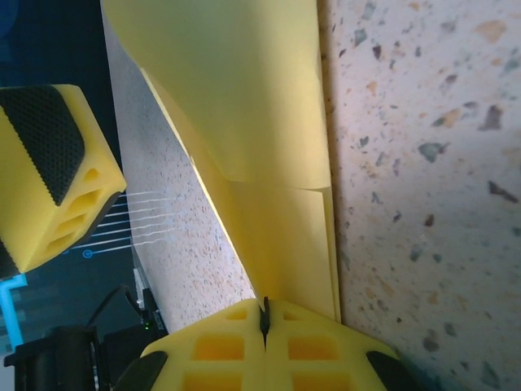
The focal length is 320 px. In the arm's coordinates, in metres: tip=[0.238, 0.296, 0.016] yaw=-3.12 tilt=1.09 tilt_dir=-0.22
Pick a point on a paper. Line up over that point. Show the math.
Paper: pixel (245, 122)
Spot straight below the gripper: (297, 306)
Offset right in the picture ≈ -0.014 m
Offset up in the picture ≈ 0.055 m
Picture right, in the arm's axes = (cos(yaw), sin(yaw)) = (cos(-3.12), sin(-3.12)) = (-1.000, -0.022)
Picture up, in the arm's axes = (-sin(yaw), cos(yaw)) = (0.022, -1.000)
Move = offset right × picture right + offset up × picture up = -0.014 × (-1.000, -0.022) + 0.055 × (0.022, -1.000) = (0.015, -0.055) m
New position = tip + move = (0.238, 0.296) + (0.015, -0.055) = (0.253, 0.241) m
Distance to move = √(0.015² + (-0.055)²) = 0.057 m
Lined up to begin with (within 0.02 m)? 0.057 ≥ 0.02, so no
